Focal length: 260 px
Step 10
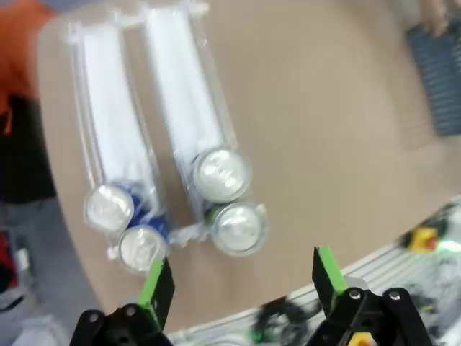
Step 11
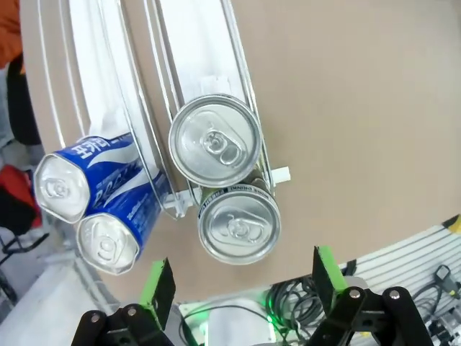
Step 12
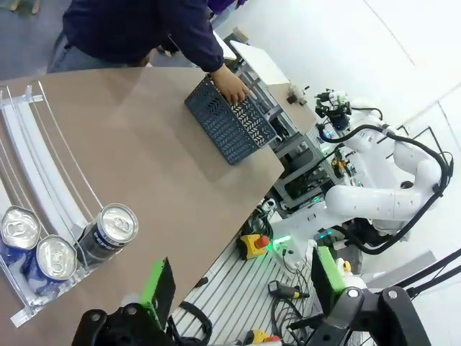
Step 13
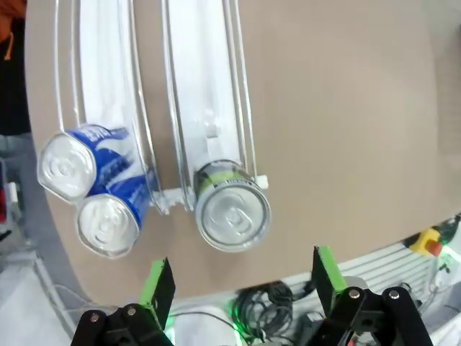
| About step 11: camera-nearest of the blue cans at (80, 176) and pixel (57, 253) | the blue cans at (80, 176) |
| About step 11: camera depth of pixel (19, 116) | 72.8 centimeters |
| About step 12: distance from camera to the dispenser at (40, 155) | 38.7 centimeters |
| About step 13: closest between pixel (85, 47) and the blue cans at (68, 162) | the blue cans at (68, 162) |
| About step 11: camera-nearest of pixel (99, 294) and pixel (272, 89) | pixel (272, 89) |
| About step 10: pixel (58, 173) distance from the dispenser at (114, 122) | 12.3 centimeters |
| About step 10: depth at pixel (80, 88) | 34.2 centimeters |
